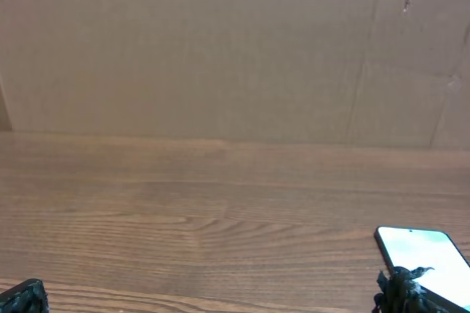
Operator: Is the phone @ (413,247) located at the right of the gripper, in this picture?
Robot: yes
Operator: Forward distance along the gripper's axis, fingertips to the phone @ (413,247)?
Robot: about 20.5 cm
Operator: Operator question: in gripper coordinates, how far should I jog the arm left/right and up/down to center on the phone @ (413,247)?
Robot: 21.8 cm right / 14.0 cm down
